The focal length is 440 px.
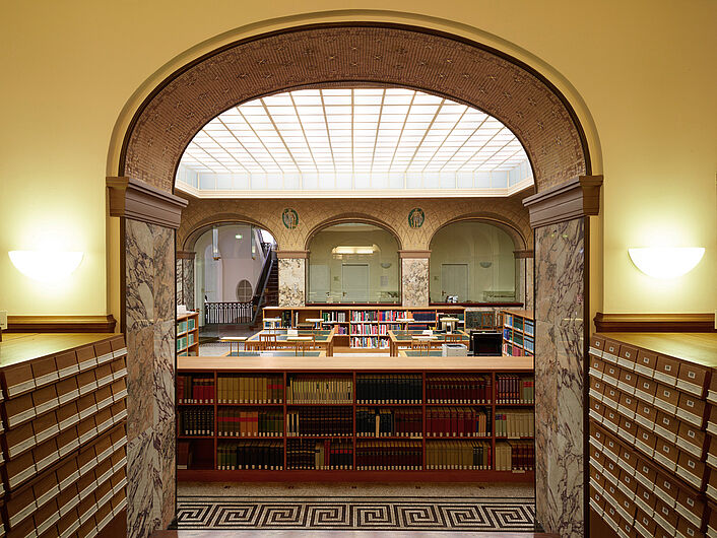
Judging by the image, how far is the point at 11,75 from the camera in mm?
3049

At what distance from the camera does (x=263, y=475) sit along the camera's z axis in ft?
15.8

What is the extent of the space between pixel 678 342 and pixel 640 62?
1897mm

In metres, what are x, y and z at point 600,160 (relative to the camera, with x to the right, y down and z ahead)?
(1.67, -0.74, 3.05)

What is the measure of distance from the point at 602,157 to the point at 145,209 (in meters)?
3.34

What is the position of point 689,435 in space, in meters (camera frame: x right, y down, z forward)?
(1.55, 0.78, 2.08)

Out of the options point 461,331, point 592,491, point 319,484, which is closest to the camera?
point 592,491

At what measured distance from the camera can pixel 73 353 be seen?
97.9 inches

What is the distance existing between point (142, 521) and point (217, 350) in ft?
32.4

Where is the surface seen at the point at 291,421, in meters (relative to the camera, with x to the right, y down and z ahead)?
(-0.72, 1.66, 4.81)

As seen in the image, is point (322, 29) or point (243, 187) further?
point (243, 187)

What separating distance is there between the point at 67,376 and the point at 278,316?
10415mm

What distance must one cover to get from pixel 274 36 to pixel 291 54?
0.27m

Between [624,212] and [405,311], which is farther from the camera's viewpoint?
[405,311]

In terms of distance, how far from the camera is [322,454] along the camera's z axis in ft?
15.9

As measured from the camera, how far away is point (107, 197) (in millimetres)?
3100

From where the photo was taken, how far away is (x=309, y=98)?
6.40 meters

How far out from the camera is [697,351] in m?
2.37

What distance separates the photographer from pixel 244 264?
20.8 meters

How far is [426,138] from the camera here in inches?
336

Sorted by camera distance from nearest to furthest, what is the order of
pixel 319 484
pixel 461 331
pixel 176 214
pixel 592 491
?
pixel 592 491 < pixel 176 214 < pixel 319 484 < pixel 461 331

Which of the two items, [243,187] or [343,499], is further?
[243,187]

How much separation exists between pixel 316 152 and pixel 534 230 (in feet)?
21.7
